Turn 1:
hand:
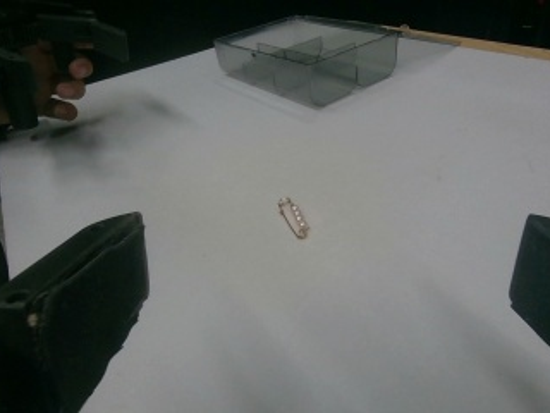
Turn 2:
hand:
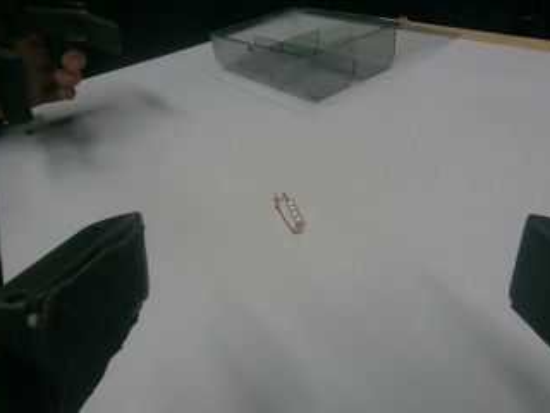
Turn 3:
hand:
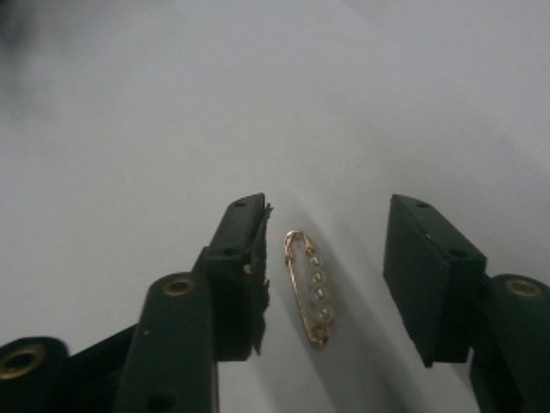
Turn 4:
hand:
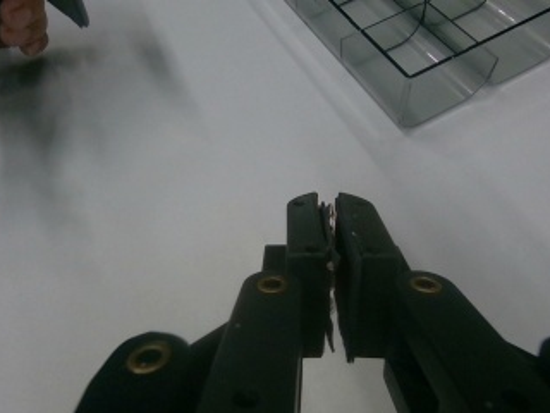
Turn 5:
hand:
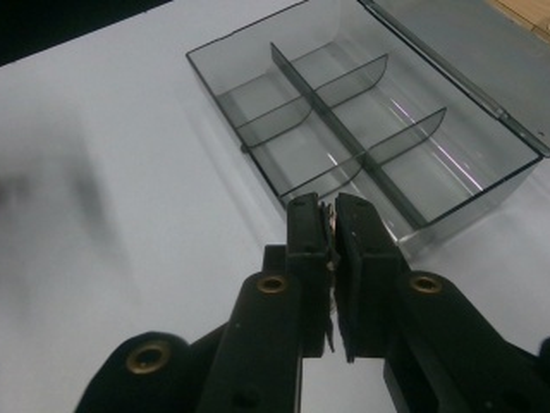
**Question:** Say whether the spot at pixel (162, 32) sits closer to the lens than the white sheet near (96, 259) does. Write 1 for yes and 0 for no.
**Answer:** 0

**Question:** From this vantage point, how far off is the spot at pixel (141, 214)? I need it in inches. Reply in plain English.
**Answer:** 9.6 inches.

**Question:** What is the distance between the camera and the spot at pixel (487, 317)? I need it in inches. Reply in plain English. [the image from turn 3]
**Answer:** 2.5 inches.

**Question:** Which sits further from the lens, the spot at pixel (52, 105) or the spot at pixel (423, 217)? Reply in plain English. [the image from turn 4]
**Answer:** Looks like the spot at pixel (52, 105).

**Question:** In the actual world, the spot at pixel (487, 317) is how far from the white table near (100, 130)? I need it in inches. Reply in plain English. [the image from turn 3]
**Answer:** Best guess: 6.9 inches.

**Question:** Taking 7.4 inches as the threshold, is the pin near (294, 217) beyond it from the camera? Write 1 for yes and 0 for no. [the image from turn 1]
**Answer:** 1

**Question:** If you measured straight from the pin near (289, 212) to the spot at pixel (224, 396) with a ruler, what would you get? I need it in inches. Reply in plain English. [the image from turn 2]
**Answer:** Roughly 4.5 inches.

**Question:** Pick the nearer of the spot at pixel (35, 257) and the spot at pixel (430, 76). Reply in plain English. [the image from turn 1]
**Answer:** The spot at pixel (35, 257) is the nearer one.

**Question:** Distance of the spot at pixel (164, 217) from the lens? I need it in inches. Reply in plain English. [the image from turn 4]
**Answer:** Depth: 8.2 inches.

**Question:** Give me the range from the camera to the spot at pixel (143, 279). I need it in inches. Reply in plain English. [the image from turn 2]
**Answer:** Depth: 3.4 inches.

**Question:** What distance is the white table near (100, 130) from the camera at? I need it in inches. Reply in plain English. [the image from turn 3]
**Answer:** The camera is 7.1 inches from the white table near (100, 130).

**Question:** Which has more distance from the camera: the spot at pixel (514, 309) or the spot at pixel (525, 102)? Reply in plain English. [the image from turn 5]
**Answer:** My answer is the spot at pixel (525, 102).

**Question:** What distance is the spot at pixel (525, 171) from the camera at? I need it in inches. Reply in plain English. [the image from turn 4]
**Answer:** 7.4 inches.

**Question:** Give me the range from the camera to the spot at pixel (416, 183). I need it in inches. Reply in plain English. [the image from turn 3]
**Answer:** Estimated at 5.2 inches.

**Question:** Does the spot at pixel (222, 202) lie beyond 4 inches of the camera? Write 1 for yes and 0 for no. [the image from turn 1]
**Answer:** 1

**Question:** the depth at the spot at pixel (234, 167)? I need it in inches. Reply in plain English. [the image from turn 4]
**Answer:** Around 8.5 inches.

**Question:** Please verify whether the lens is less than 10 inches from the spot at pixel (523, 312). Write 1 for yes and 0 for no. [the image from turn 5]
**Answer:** 1

